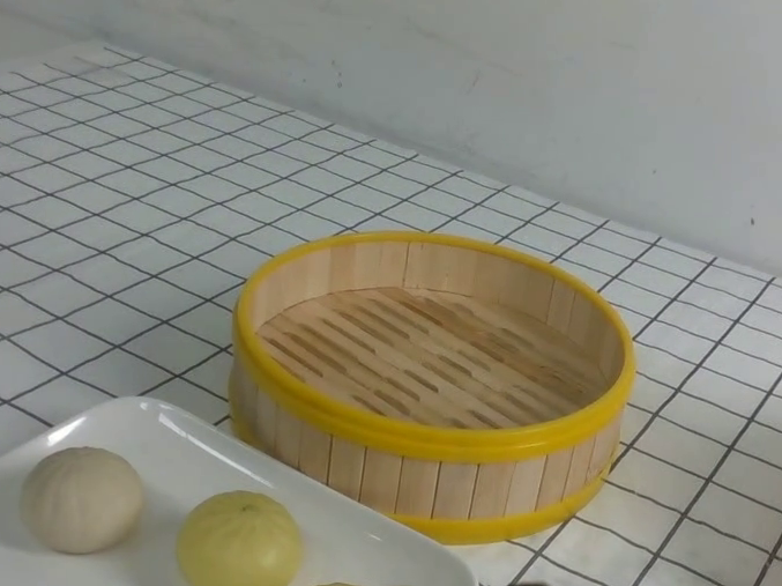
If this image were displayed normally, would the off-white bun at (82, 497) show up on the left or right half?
left
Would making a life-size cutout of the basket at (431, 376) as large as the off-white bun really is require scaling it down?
yes
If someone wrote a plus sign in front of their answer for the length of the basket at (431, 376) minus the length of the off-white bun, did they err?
no
